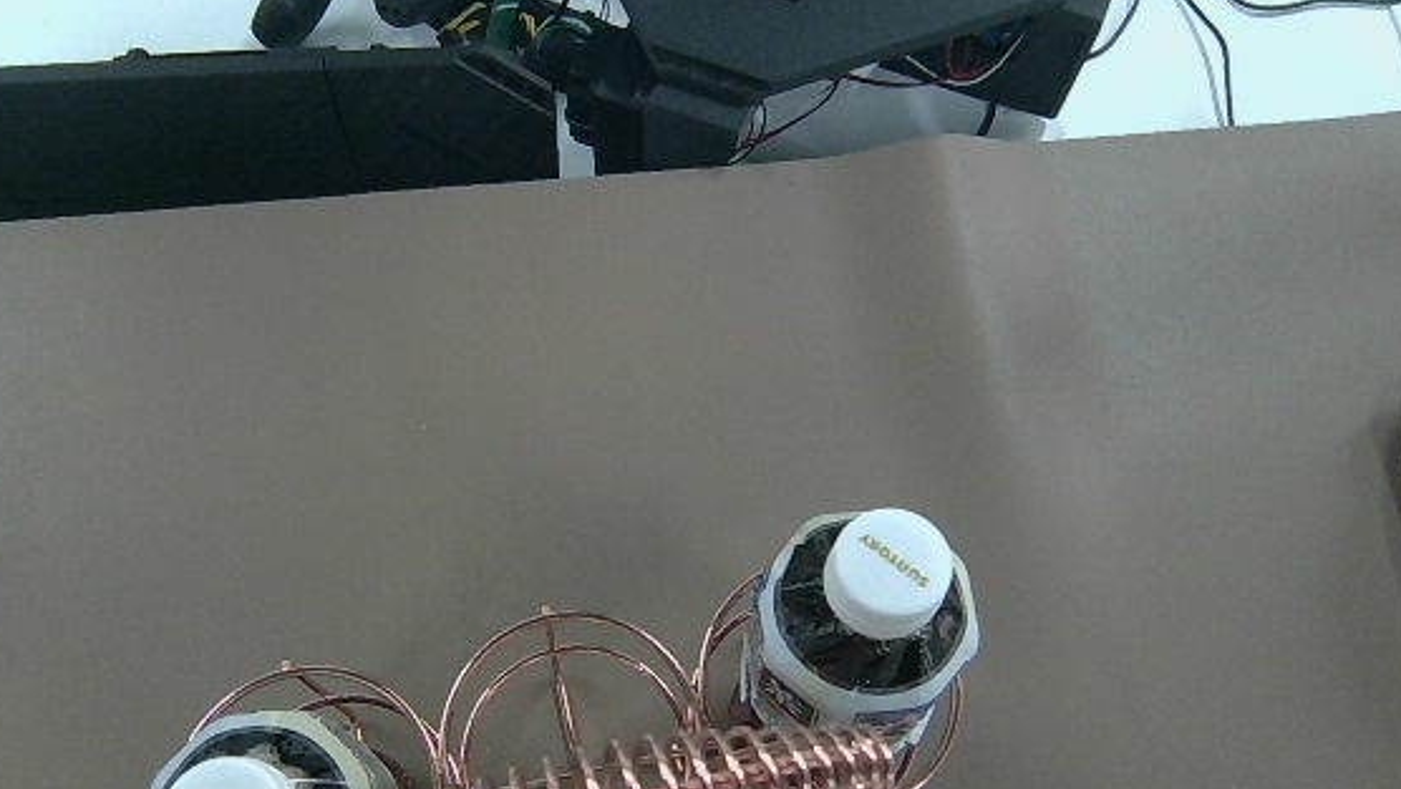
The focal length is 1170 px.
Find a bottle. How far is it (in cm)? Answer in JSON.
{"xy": [863, 628], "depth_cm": 29.8}
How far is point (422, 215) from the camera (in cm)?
56.8
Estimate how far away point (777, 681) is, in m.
0.340
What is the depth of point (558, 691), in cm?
49.3
